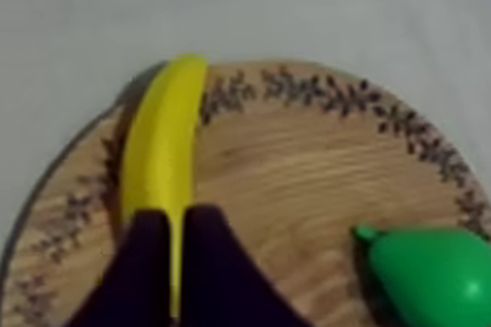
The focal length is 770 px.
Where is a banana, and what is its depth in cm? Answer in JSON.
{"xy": [154, 164], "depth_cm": 37.9}
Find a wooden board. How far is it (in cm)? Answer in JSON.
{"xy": [324, 158], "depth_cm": 45.4}
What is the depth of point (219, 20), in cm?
47.0
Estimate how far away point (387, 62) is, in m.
0.50
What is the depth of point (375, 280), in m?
0.44
